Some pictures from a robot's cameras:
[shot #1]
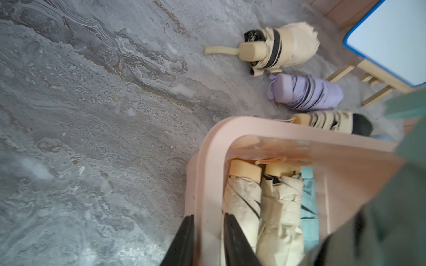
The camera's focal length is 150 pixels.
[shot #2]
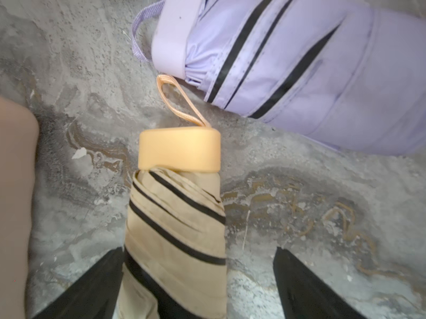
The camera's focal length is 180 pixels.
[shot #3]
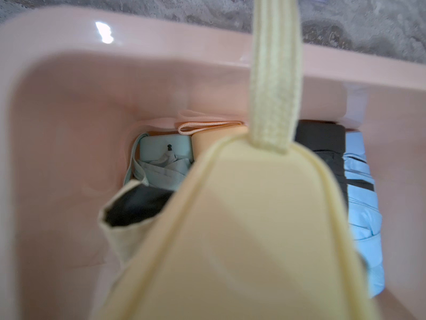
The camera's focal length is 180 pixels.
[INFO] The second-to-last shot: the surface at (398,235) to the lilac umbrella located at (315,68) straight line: 11.7 cm
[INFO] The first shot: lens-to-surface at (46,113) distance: 17.0 cm
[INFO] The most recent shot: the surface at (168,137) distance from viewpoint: 15.8 cm
